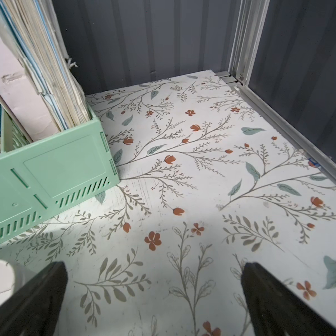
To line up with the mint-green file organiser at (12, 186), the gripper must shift left.
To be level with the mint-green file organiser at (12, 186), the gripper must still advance 83 mm.
